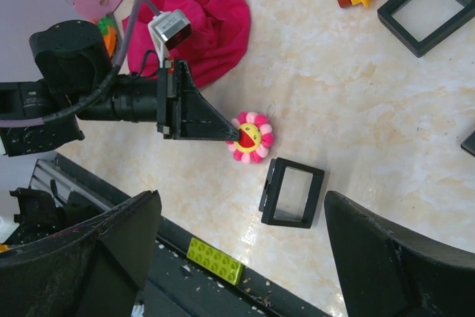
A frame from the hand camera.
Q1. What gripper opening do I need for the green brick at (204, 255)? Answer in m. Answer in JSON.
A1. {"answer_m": 0.033}

